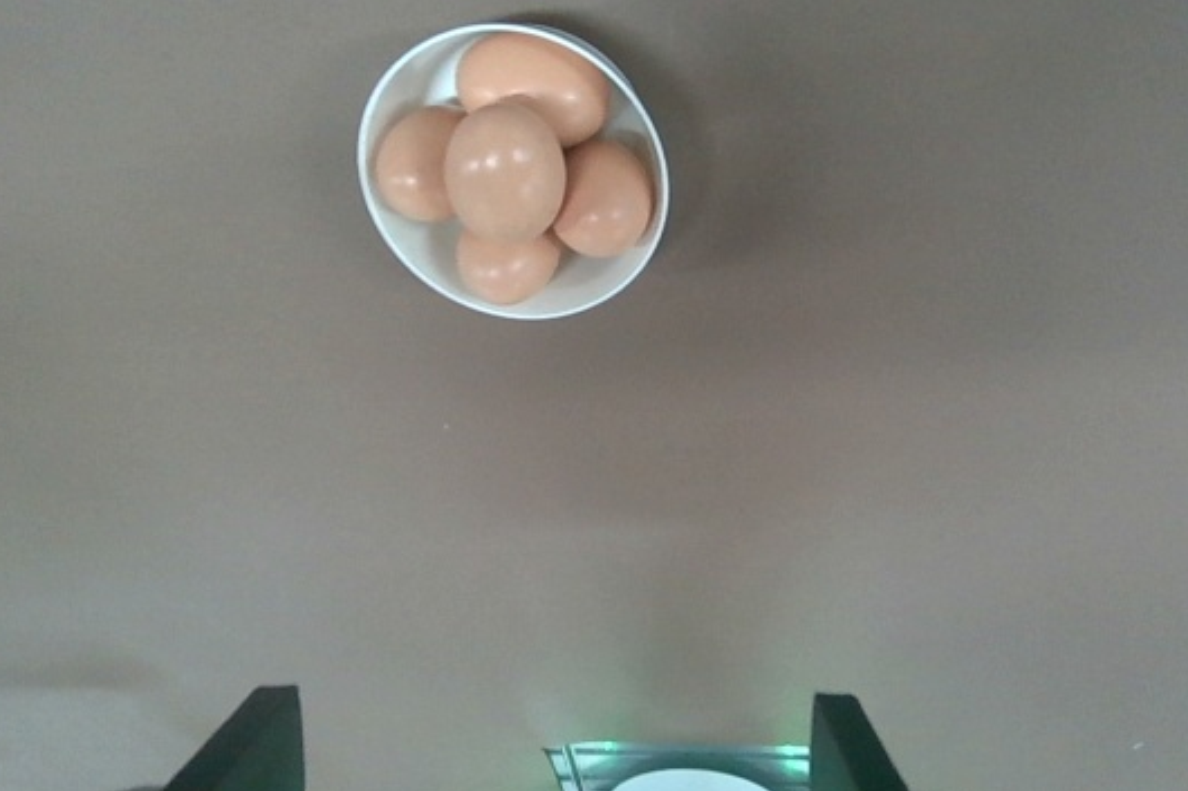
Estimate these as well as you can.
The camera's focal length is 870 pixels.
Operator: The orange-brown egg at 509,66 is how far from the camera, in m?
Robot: I'd say 0.307 metres.
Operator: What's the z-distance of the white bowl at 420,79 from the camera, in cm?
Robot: That's 33.4 centimetres.
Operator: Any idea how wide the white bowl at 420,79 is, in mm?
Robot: Best guess: 116 millimetres.
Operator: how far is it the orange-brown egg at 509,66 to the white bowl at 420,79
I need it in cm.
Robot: approx 4.7 centimetres
